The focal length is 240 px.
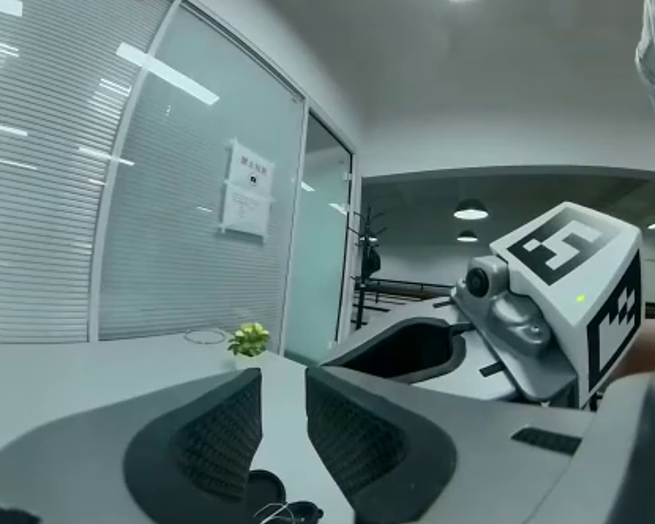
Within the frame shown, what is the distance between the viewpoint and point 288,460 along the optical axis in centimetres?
35.4

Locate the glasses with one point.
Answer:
(276, 521)

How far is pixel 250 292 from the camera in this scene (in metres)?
1.243

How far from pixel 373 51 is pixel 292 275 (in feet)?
8.533

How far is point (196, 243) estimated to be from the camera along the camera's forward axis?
937 mm

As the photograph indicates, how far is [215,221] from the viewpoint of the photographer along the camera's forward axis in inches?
39.84

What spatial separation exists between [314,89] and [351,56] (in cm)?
107.0

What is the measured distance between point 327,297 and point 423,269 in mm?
2008

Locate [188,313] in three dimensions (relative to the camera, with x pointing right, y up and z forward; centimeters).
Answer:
(-60.3, -23.3, 92.2)

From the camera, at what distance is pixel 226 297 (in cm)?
110.4

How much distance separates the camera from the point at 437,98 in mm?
2204

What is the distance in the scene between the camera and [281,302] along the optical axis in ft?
4.877

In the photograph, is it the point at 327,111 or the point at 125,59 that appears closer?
the point at 125,59

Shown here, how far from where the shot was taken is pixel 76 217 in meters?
0.507

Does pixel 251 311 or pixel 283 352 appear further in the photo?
pixel 283 352

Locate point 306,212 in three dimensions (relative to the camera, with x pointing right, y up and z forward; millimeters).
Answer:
(-146, 367, 1728)

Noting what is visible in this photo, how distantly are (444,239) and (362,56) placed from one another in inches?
104.17

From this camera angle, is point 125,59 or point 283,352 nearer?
point 125,59
